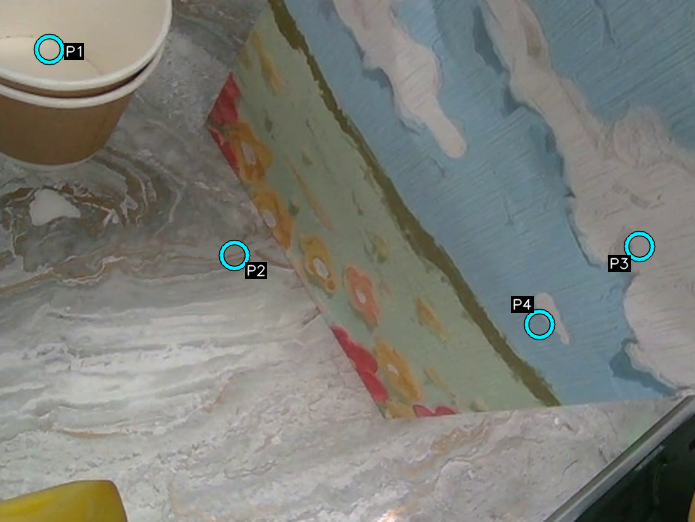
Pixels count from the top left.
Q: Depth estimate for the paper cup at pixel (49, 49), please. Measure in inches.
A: 11.7 inches
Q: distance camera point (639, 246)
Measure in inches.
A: 6.2 inches
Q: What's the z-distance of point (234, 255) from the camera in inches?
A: 13.1 inches
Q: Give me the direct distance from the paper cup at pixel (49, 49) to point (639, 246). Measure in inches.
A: 11.3 inches
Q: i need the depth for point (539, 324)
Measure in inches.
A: 8.0 inches
